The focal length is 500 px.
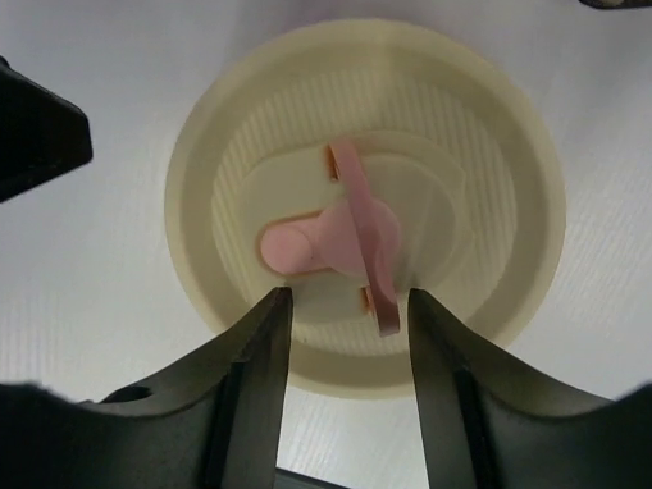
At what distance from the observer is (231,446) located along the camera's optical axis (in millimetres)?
78

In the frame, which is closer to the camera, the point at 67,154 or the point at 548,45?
the point at 67,154

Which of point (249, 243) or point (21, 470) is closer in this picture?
point (21, 470)

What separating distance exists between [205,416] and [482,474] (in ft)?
0.120

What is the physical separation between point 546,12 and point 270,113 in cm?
11.2

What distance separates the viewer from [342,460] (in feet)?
0.847

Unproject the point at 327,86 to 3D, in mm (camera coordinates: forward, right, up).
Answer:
(130, 0, 41)

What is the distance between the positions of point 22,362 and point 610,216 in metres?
0.282

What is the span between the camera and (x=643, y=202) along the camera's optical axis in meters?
0.193

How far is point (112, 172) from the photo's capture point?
0.703ft

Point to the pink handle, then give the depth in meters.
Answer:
[359, 223], 0.136 meters

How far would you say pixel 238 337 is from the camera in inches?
4.19

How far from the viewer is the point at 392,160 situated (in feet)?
0.437

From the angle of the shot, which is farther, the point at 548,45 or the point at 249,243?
the point at 548,45

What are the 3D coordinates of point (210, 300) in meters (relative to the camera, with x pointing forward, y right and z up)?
(0.159, -0.036, -0.017)

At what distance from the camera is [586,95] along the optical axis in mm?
181

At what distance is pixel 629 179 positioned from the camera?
0.626 feet

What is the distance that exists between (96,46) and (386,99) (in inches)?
5.12
